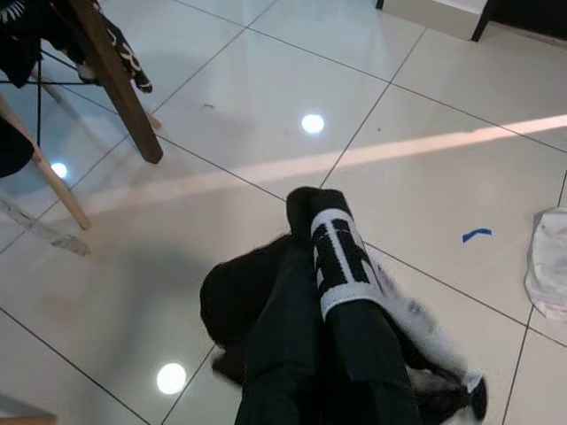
the point at 529,131 depth from viewpoint: 1062 millimetres
the point at 329,123 camera distance: 1057 millimetres
farther of the point at 262,34 and the point at 416,245: the point at 262,34
larger camera distance the point at 368,32 or the point at 198,98: the point at 368,32
estimated depth of the point at 326,37: 1249 millimetres
dist the point at 326,37 to the point at 368,32: 153 millimetres
